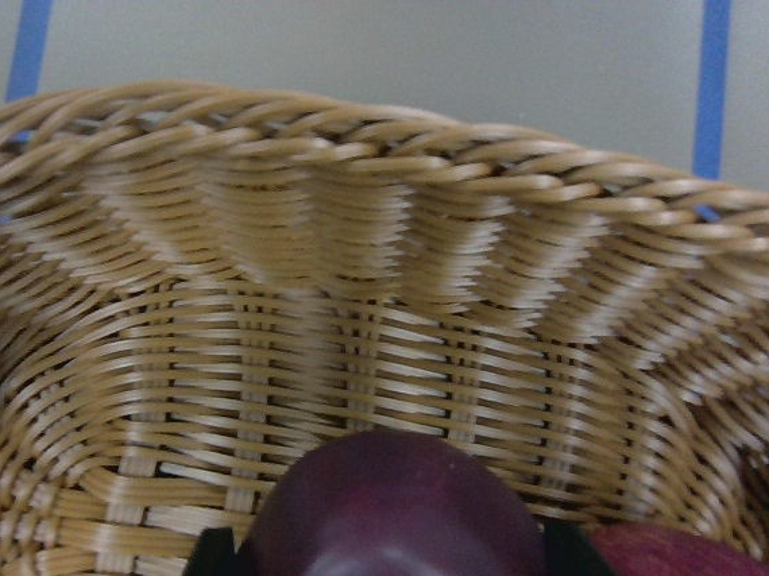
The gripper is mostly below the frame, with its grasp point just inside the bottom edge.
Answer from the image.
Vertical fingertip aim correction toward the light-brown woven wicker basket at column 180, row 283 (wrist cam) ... up
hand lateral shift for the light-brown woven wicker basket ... left by 61 millimeters
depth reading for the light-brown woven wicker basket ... 192 millimeters
